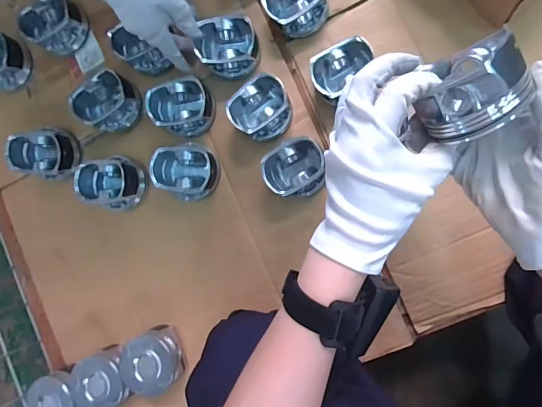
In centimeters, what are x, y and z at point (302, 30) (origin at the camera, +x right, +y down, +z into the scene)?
(4.2, -21.9, 48.1)

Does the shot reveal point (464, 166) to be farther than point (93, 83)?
No

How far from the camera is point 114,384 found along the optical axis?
50.1cm

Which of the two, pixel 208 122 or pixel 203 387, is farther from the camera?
pixel 208 122

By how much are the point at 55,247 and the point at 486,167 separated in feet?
1.85

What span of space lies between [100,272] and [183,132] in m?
0.23

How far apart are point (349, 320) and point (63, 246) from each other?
1.504 ft

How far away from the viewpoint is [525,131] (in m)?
0.27

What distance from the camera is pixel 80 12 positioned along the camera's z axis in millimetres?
564

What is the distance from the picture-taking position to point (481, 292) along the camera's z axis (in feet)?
1.43

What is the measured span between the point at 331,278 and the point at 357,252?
2.8 cm

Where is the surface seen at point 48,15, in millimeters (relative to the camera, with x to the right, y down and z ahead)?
(-305, -259, 558)

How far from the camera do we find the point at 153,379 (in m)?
0.48

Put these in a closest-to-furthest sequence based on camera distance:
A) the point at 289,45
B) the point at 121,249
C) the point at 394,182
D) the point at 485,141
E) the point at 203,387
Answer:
the point at 394,182 → the point at 485,141 → the point at 203,387 → the point at 289,45 → the point at 121,249

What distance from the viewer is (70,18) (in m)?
0.54

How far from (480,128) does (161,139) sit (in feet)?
1.45

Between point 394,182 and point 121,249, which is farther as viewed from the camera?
point 121,249

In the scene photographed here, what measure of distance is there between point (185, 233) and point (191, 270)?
0.05 meters

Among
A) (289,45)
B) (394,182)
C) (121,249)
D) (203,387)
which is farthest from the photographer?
(121,249)

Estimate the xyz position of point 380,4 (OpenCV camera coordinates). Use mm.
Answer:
(140, -253, 472)

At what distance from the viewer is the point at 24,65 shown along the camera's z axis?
592 millimetres

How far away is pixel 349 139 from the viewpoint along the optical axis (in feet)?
0.89

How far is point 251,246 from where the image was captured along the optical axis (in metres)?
0.51
